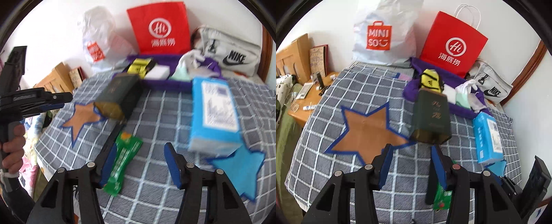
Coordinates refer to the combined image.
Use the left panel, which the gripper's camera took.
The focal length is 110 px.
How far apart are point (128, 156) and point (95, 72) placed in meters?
0.494

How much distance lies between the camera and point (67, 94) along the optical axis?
0.494 feet

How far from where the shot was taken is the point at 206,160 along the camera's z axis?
148 millimetres

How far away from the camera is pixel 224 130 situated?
4.67 inches

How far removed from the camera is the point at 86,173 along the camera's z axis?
0.062 meters

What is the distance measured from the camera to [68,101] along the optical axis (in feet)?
0.507

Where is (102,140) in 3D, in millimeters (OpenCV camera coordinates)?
(-85, 52, 226)

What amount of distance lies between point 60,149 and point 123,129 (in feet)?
0.675

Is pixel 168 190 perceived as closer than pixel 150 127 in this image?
Yes

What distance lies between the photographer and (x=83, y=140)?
0.783 feet

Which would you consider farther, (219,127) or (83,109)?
(83,109)

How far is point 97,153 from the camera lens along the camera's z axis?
0.676 feet

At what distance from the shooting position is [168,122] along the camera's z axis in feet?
0.720

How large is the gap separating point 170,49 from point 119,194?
490 mm

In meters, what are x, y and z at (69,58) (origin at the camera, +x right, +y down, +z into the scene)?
(-0.586, -0.488, 0.639)

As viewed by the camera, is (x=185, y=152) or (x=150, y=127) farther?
(x=150, y=127)

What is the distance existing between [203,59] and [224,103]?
0.231 m
